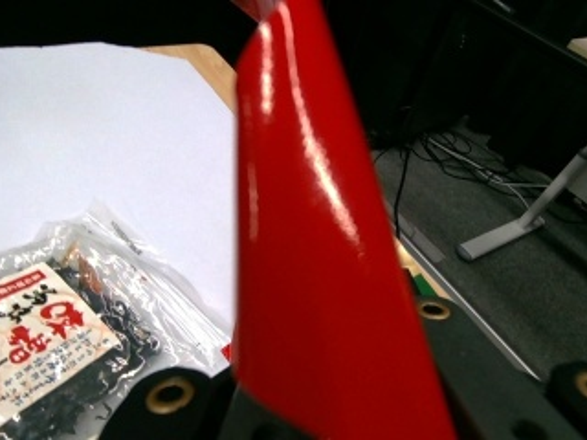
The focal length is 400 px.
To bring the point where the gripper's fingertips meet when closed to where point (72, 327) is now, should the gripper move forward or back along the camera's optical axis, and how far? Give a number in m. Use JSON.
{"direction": "forward", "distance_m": 0.175}

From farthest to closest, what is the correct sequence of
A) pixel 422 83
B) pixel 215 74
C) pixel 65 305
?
pixel 422 83, pixel 215 74, pixel 65 305

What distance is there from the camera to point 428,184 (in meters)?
1.68

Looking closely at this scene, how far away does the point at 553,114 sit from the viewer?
5.618 ft

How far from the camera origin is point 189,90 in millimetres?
564

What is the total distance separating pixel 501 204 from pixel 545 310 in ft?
1.75

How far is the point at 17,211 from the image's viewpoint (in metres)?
0.37

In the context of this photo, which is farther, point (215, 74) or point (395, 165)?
point (395, 165)

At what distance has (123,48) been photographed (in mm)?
603

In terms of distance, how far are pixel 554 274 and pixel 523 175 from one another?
60.4 centimetres

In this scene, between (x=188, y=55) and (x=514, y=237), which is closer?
(x=188, y=55)

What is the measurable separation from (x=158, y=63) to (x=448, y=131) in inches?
68.95

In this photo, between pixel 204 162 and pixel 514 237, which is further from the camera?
pixel 514 237

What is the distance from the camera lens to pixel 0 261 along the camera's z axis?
315 mm

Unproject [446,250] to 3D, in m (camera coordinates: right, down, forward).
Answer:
(0.559, 0.110, 1.430)

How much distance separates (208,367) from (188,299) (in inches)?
2.42

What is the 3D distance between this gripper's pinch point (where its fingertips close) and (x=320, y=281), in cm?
5.1

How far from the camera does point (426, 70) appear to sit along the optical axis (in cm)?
146.7

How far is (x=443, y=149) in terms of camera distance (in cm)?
188.6

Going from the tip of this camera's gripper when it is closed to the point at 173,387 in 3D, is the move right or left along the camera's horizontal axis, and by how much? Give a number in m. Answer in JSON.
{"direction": "left", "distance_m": 0.033}

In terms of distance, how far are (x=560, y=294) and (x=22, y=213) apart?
1.61 m

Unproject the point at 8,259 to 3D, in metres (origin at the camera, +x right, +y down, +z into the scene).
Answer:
(-0.223, 0.031, 0.317)

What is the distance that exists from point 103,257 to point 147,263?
3.6cm

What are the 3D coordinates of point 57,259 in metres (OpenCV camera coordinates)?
(-0.191, 0.032, 0.328)

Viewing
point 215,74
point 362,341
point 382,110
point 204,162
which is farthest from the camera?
point 382,110

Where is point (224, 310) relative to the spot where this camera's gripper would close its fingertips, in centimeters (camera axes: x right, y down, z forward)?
(-7.2, 7.0, 23.3)

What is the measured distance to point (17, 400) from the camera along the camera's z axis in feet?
0.81
